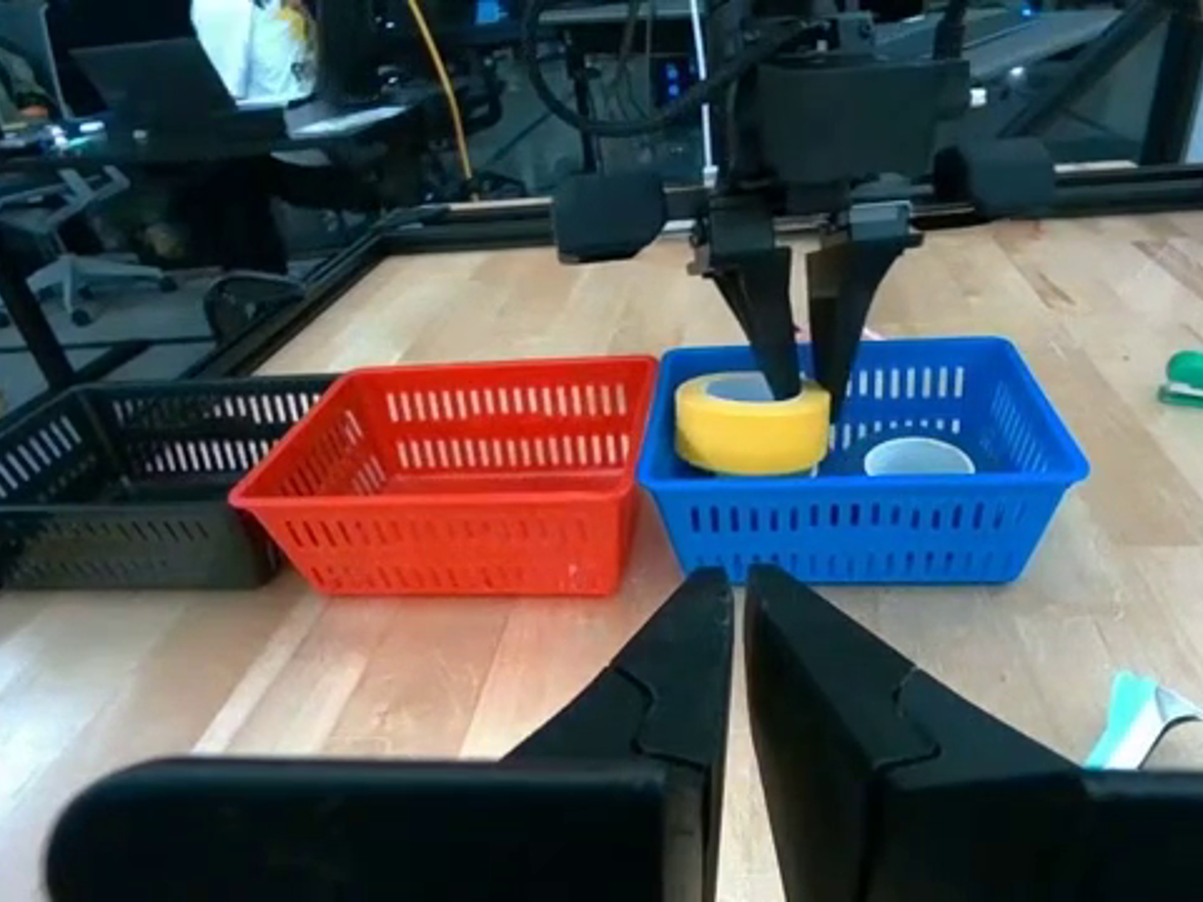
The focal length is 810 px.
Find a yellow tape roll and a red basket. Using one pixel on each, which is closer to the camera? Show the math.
Yellow tape roll: at (745, 434), depth ≈ 31.7 cm
Red basket: at (474, 452), depth ≈ 40.1 cm
Depths: 31.7 < 40.1
Closer to the camera: yellow tape roll
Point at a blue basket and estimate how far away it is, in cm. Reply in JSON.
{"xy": [845, 527], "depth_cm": 29.2}
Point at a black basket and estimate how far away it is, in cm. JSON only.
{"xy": [139, 524], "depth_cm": 31.7}
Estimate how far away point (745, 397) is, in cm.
34.6
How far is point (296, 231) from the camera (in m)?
2.734
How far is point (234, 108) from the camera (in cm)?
199.9
